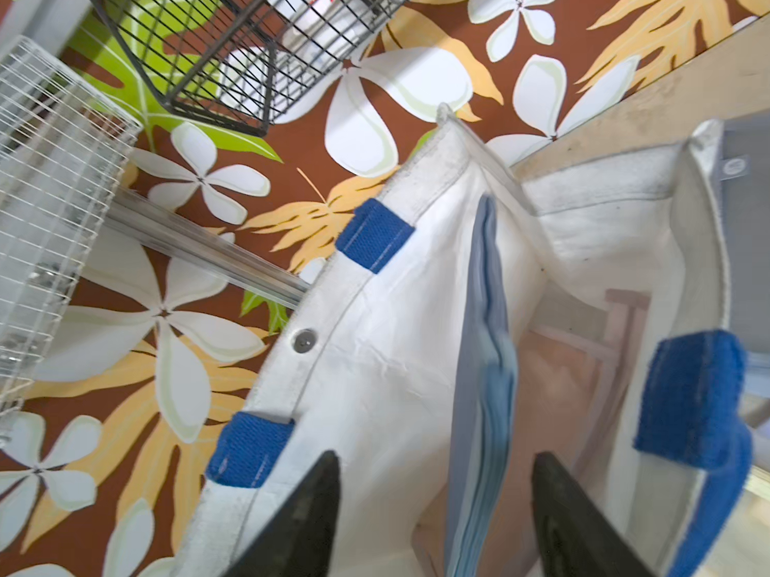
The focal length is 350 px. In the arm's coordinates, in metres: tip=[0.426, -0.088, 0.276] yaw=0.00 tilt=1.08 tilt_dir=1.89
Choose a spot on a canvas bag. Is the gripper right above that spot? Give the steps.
Canvas bag: pixel (387, 345)
Spot straight below the gripper: (591, 484)
Error right in the image ≈ -0.103 m
Error up in the image ≈ 0.085 m
Image right, in the arm's axes = (cos(yaw), sin(yaw)) = (cos(0.00), sin(0.00)) = (1.000, 0.000)
Image up, in the arm's axes = (-sin(yaw), cos(yaw)) = (0.000, 1.000)
Move = error right × image right + error up × image up = -0.103 × (1.000, 0.000) + 0.085 × (0.000, 1.000) = (-0.103, 0.085) m
New position = tip + move = (0.426, -0.088) + (-0.103, 0.085) = (0.323, -0.003) m
Distance to move = √((-0.103)² + 0.085²) = 0.134 m
Lined up (within 0.02 m)? 0.134 ≥ 0.02, so no
